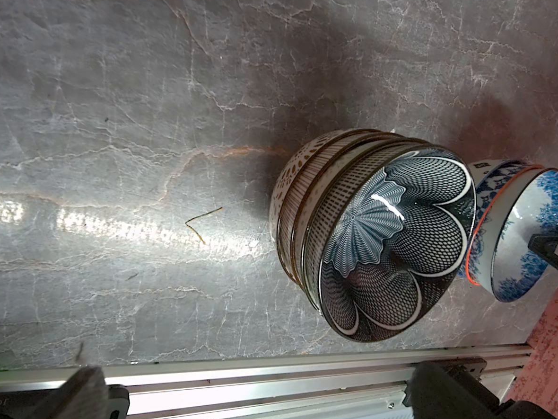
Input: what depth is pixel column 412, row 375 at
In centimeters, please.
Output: 49.9
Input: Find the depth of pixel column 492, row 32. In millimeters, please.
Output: 315
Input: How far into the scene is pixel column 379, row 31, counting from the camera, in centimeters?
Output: 25.3
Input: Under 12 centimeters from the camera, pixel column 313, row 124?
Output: no
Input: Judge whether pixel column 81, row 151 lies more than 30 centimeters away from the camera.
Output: no
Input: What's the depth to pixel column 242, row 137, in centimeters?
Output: 22.6
